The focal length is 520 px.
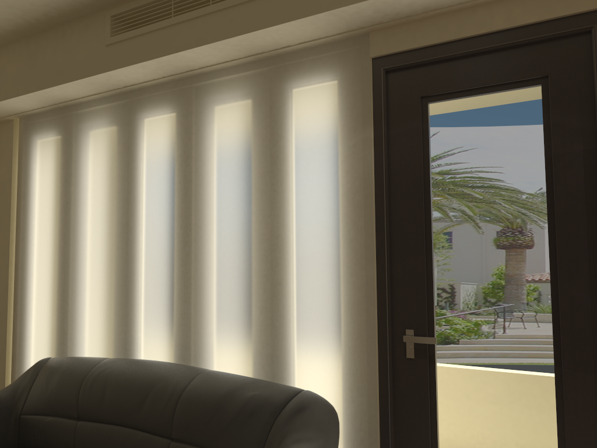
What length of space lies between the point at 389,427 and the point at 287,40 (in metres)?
1.97

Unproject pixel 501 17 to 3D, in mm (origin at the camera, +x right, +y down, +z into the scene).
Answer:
(882, -898, 2252)

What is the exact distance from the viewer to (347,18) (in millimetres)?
2431

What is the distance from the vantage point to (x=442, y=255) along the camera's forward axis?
2387mm

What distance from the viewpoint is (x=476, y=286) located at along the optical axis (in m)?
2.30

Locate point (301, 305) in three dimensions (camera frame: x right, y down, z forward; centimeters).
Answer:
(2, 42, 265)

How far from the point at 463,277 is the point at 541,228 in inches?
15.5

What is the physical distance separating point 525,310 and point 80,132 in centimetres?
302

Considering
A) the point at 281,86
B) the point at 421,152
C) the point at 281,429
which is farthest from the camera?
the point at 281,86

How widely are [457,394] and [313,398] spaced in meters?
0.64

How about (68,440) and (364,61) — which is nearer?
(364,61)

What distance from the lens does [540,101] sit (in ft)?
7.29

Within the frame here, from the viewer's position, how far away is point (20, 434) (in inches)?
119

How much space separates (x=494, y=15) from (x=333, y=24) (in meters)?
0.72

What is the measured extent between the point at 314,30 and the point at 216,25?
0.53 meters

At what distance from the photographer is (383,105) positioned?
2.51m

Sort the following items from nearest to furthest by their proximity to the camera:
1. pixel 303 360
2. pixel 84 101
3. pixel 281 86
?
1. pixel 303 360
2. pixel 281 86
3. pixel 84 101

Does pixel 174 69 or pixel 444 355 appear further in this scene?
pixel 174 69

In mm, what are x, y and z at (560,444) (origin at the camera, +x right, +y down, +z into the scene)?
(1060, 892, 2091)

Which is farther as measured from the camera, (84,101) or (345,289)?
(84,101)

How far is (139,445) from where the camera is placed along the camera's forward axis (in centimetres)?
254

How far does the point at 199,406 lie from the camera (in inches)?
95.8

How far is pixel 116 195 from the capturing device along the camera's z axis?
3375mm
